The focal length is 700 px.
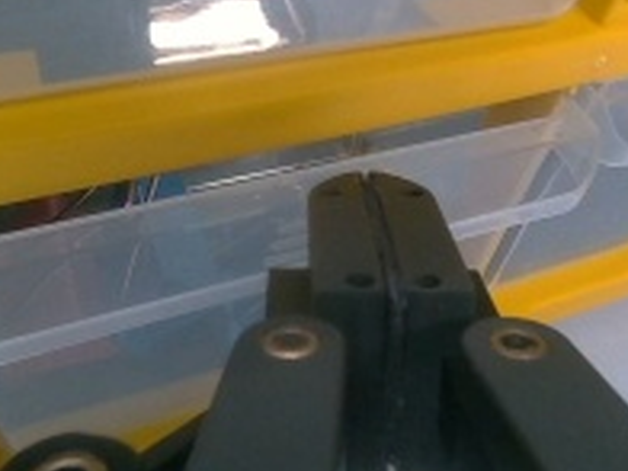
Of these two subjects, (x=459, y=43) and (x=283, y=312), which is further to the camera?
(x=459, y=43)

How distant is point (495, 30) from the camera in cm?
11.3

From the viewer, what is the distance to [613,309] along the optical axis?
0.230 metres

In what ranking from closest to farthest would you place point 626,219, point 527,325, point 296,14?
point 527,325
point 296,14
point 626,219

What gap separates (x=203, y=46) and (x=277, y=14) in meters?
0.012

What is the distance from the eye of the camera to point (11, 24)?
83mm

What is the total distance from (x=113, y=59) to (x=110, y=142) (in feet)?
0.036

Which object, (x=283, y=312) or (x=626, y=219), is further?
(x=626, y=219)

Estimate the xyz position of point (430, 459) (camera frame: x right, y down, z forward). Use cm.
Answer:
(1.4, 2.7, 8.5)

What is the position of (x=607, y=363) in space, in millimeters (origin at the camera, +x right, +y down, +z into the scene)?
(90, 39, 218)

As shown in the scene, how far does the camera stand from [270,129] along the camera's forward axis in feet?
0.336

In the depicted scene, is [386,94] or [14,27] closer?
[14,27]

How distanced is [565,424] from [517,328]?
15mm

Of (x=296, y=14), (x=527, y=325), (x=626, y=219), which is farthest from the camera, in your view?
(x=626, y=219)

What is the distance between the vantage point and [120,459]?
0.200ft

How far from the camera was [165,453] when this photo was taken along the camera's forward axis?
0.066 meters

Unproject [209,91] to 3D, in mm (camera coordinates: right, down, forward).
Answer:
(-15, -20, 96)

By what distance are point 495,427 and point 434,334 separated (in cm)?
1.6

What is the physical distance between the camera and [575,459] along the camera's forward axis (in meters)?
0.059

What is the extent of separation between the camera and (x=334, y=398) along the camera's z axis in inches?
2.60

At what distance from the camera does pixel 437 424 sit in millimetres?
84

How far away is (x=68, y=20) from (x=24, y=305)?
1.42 inches

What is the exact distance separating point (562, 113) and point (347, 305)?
0.072 m
